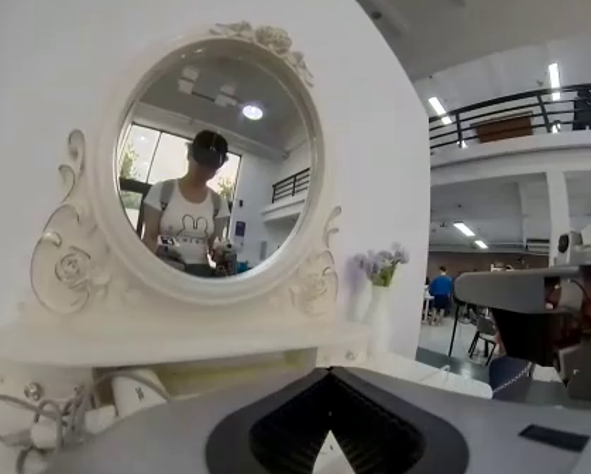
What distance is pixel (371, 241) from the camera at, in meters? 0.717
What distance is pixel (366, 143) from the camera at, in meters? 0.720
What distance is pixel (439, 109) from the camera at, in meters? 4.015
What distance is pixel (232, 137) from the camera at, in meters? 0.492
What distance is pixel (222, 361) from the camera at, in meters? 0.399
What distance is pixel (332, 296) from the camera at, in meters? 0.571
